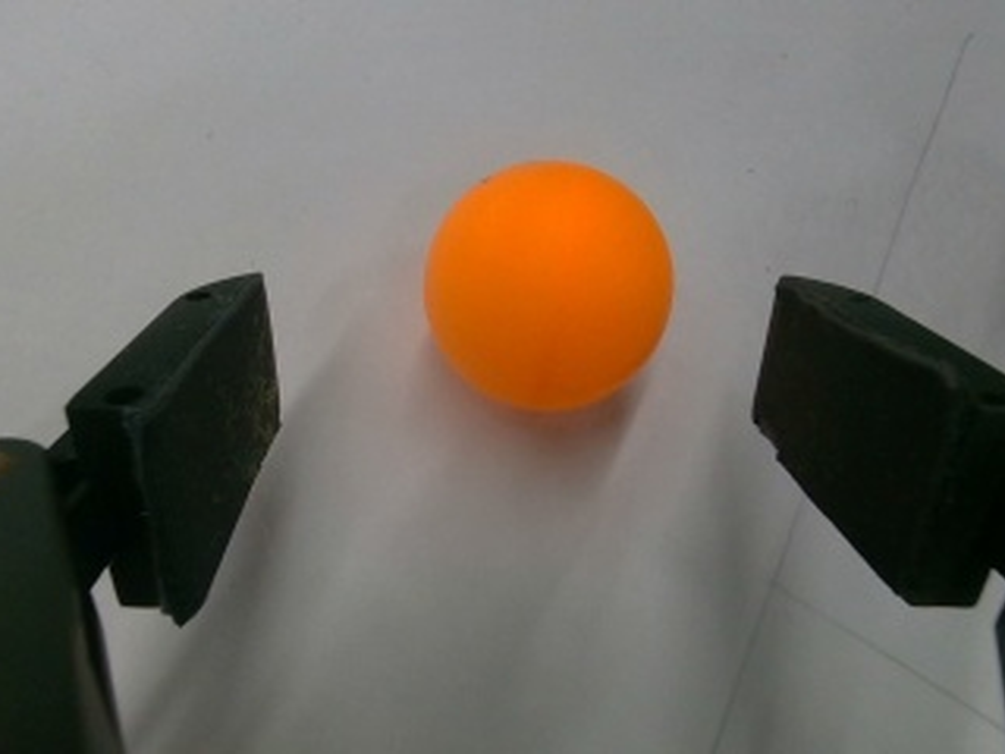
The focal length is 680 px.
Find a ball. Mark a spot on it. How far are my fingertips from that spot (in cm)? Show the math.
Where the fingertips would meet: at (503, 347), depth ~ 10.8 cm
Ball: at (551, 287), depth ~ 9.5 cm
Ahead = object depth - fingertip depth = 9.5 - 10.8 = -1.3 cm
Right of the fingertips ~ 0.6 cm
Down from the fingertips ~ -0.8 cm
Straight-line distance = sqrt(ahead**2 + right**2 + down**2) = sqrt((-1.3)**2 + 0.6**2 + (-0.8)**2) = 1.6 cm
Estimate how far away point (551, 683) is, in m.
0.105
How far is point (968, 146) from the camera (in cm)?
18.1
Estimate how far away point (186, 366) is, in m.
0.077
